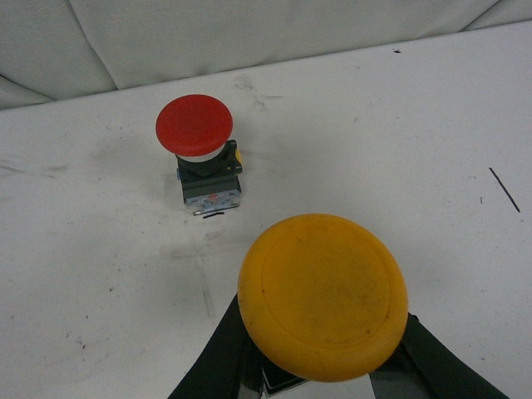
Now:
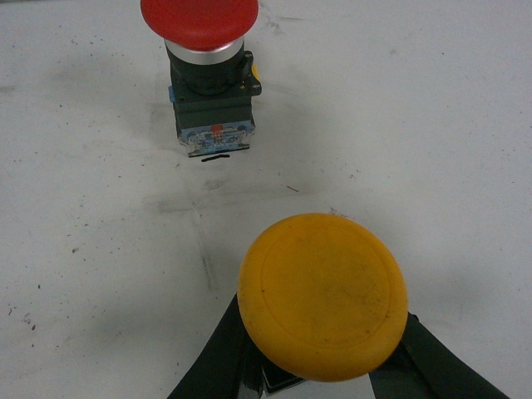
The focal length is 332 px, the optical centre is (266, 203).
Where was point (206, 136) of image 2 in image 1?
[205, 201]
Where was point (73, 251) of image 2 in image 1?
[110, 290]
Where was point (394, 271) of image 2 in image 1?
on the gripper
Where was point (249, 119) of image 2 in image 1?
[236, 188]
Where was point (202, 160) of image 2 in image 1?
[203, 217]
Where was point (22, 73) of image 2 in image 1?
[72, 155]
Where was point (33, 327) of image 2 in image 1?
[83, 347]
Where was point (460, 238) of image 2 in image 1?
[405, 272]
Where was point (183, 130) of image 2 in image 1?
[187, 199]
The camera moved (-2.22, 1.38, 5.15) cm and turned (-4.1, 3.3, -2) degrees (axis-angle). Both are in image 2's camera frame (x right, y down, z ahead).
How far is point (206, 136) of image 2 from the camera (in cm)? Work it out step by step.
In image 1: (205, 201)
Lens distortion: small
With the camera's turn undone = (205, 201) rotated by (4.1, -3.3, 2) degrees = (185, 175)
Shift in y = 175 − 136 = 39 px
Pixels from centre = 175 − 203 = -28 px
Depth = (focal length × move down − pixels from centre × move ahead) / shift = (332 × 1.38 − (-28) × 5.15) / 39 = (458.16 − (-144.2)) / 39 = 602.36 / 39 = 15.4 cm
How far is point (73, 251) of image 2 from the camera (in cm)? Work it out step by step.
In image 1: (110, 290)
Lens distortion: small
With the camera's turn undone = (110, 290) rotated by (4.1, -3.3, 2) degrees = (86, 261)
Shift in x = 86 − 73 = 13 px
Pixels from centre = 86 − 266 = -180 px
Depth = (focal length × move right − pixels from centre × move ahead) / shift = (332 × (-2.22) − (-180) × 5.15) / 13 = (-737.04 − (-927)) / 13 = 189.96 / 13 = 14.6 cm
